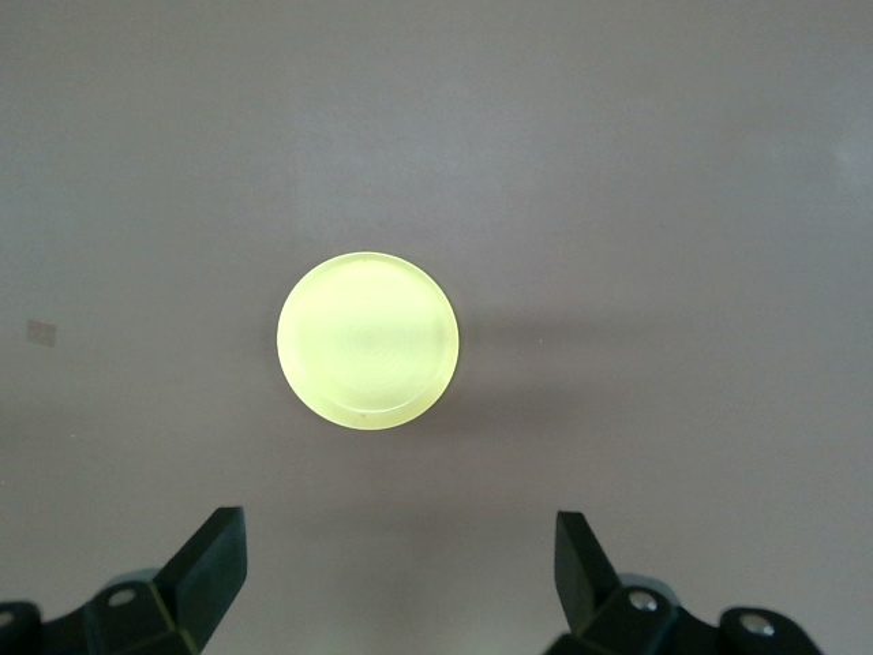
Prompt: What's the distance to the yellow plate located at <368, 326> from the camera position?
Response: 55.5 cm

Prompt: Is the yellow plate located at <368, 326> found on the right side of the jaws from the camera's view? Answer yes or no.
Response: No

